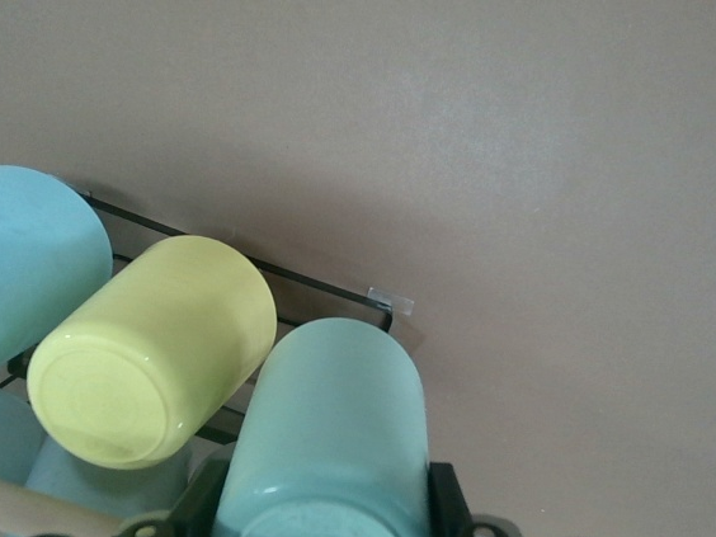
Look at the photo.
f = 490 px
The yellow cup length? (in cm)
Around 9.6 cm.
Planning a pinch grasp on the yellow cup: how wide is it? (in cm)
Around 5.8 cm.
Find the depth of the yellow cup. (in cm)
Around 15.3 cm.
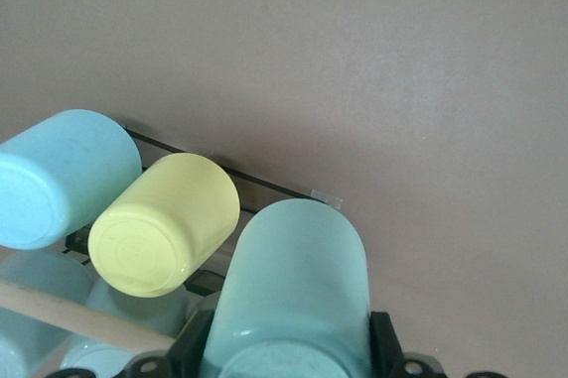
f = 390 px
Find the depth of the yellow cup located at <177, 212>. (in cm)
Around 20.5 cm.
